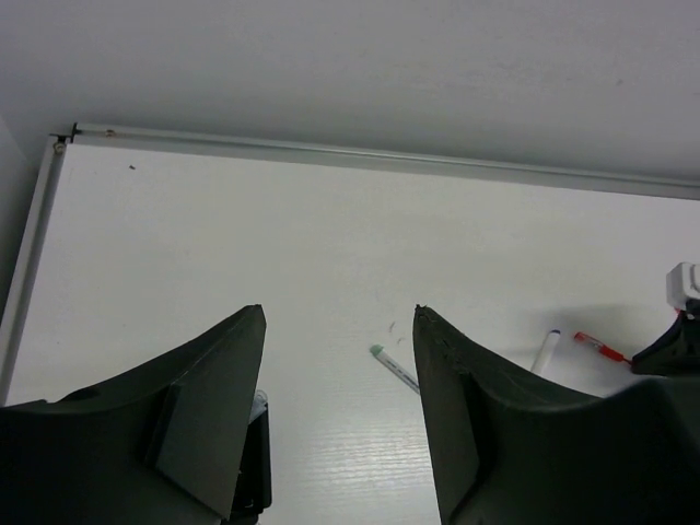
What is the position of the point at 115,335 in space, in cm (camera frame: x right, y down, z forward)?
(-22.1, 6.7, 39.4)

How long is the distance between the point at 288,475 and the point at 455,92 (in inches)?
19.13

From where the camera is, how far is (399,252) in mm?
518

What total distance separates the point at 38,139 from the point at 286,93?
318 millimetres

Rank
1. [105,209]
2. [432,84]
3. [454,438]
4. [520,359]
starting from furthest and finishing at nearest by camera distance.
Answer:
[432,84]
[520,359]
[105,209]
[454,438]

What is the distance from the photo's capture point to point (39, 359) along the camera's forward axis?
14.54 inches

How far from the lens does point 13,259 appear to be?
1.662ft

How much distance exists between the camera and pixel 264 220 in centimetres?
48.9

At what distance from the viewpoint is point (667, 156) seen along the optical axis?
732mm

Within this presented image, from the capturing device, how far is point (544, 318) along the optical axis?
53.0 centimetres

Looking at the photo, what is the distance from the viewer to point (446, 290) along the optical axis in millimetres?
511

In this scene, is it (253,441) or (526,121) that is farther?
(526,121)

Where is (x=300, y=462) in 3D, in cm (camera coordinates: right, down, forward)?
(-4.9, 18.1, 38.8)

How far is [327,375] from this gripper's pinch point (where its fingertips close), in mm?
296

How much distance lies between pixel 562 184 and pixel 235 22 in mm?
524

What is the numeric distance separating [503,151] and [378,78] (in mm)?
256

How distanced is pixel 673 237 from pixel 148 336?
0.75m

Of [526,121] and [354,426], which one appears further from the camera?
[526,121]

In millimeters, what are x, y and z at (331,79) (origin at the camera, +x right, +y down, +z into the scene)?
(-27, -221, 515)

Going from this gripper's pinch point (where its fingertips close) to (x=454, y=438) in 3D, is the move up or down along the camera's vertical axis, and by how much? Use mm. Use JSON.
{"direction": "down", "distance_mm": 17}

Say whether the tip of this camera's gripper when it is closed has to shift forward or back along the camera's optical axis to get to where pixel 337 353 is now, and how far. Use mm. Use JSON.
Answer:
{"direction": "forward", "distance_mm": 292}

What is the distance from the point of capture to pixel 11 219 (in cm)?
52.3

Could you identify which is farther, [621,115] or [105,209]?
[621,115]

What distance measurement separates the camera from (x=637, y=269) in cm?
61.3

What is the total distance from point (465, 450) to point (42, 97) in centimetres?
60.0

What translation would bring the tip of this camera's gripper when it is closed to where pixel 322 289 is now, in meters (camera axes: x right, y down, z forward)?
(-0.028, 0.010, 0.320)

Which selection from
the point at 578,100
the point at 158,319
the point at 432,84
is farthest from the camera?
the point at 578,100
